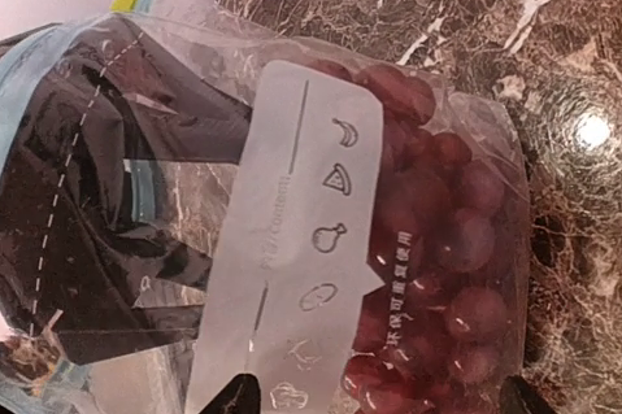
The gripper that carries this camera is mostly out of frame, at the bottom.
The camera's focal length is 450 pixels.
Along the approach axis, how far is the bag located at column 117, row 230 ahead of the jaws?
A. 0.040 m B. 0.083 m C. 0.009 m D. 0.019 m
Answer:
D. 0.019 m
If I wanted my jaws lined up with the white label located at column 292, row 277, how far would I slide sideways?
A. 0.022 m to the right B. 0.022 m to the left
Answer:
B. 0.022 m to the left
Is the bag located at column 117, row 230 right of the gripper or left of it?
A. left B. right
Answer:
A. left
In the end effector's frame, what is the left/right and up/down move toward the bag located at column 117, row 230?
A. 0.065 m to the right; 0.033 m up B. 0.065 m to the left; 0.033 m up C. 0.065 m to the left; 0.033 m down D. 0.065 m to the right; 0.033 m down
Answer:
B. 0.065 m to the left; 0.033 m up
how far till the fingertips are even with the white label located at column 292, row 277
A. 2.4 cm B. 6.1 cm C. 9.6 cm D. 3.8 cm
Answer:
A. 2.4 cm
